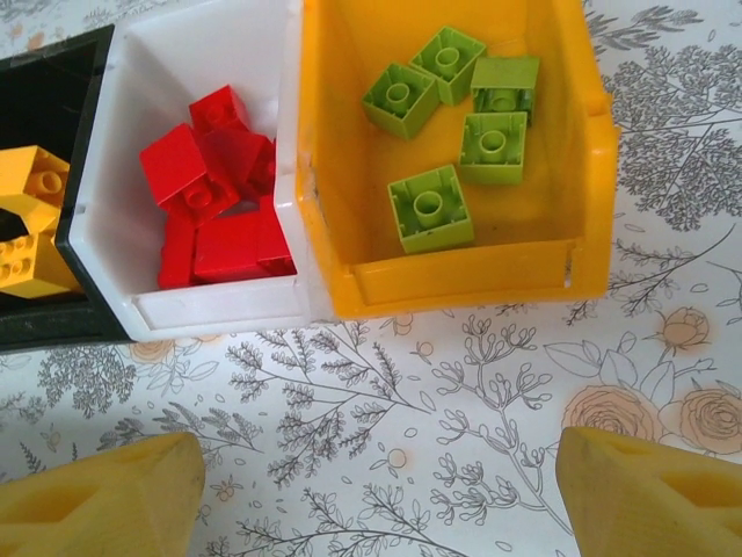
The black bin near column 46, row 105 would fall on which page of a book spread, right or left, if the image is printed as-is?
left
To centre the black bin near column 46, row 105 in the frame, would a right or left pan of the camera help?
left
